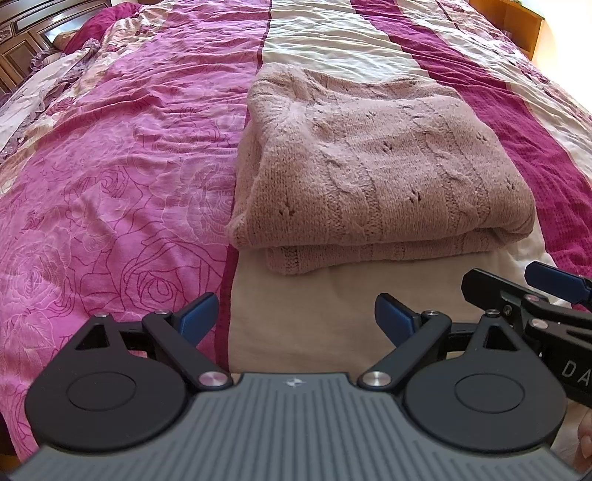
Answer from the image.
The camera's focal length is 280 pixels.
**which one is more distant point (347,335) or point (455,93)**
point (455,93)

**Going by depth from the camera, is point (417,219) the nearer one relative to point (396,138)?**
yep

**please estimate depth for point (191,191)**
Approximately 22.9cm.

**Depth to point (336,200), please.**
Looks like 14.8cm.

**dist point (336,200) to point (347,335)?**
Looks like 7.9cm.

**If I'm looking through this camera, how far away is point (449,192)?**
It's about 15.0cm away.

